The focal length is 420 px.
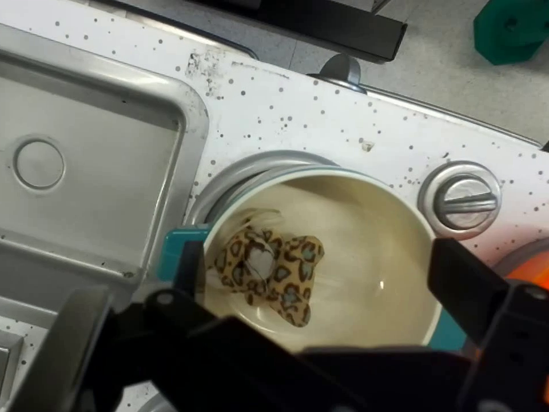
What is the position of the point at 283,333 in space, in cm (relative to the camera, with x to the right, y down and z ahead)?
(0.5, 8.3, 27.3)

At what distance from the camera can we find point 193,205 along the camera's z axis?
281 mm

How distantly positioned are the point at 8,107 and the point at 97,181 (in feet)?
0.297

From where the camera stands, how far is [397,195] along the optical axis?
214mm

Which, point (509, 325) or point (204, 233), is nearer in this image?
point (509, 325)

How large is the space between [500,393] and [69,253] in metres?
0.351

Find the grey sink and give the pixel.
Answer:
(106, 188)

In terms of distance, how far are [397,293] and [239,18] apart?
689 mm

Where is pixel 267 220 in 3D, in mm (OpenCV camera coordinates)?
(-4, 9, 269)

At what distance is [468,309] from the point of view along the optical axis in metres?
0.139

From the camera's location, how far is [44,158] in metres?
0.337

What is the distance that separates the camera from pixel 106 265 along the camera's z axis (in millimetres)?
356

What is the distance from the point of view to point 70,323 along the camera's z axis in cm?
9.9

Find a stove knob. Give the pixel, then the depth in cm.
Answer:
(464, 201), 28.6 cm

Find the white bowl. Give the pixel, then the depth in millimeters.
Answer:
(368, 229), 263 millimeters

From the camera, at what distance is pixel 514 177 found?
0.297 meters

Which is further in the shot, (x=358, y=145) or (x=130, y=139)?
(x=130, y=139)

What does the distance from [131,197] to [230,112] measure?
13.0 cm

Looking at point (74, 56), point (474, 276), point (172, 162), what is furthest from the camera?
point (172, 162)

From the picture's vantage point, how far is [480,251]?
1.000 ft
